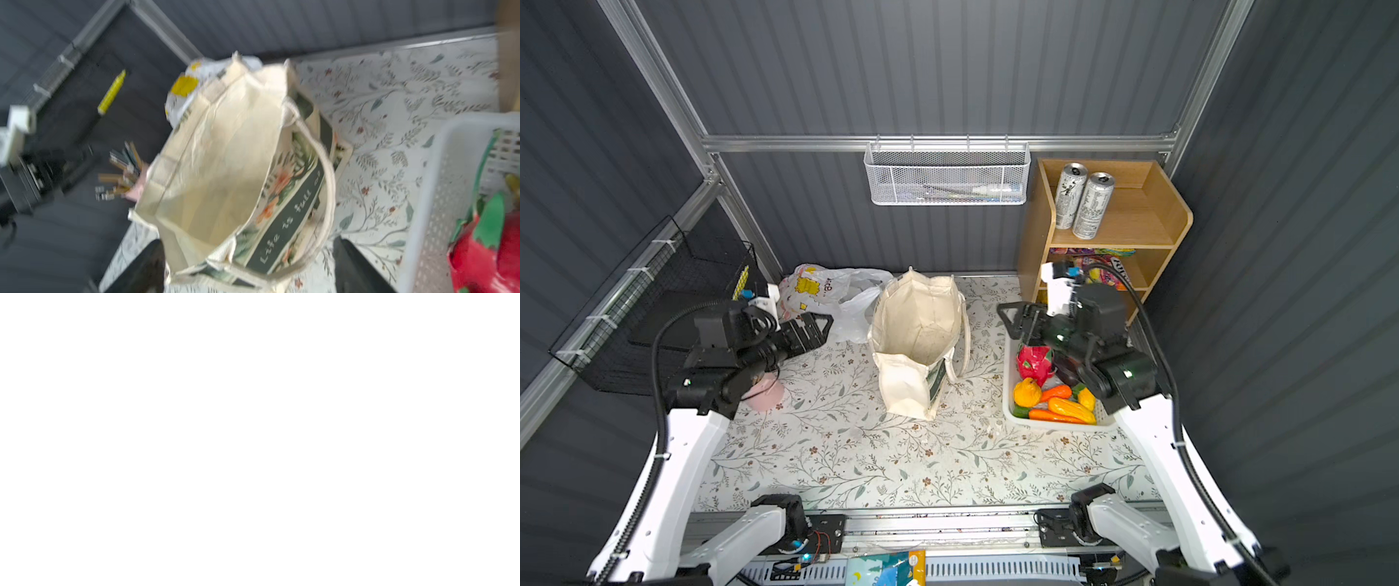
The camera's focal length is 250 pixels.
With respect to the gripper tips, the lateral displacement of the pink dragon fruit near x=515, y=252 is twenty-four centimetres right.
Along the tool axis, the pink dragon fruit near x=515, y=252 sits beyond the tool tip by eight centimetres.
